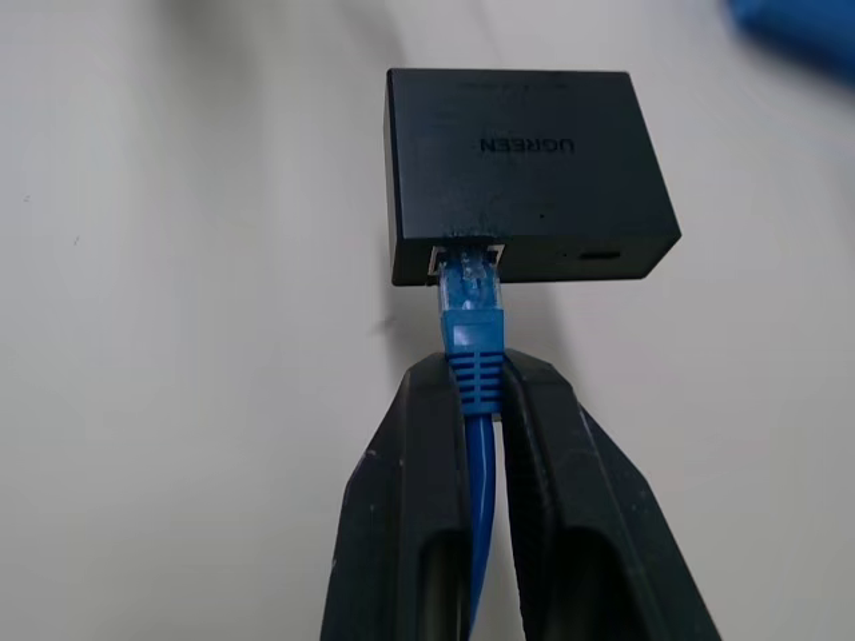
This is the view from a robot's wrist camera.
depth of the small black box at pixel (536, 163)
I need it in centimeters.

10.5 centimeters.

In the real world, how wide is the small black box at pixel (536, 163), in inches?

2.2 inches.

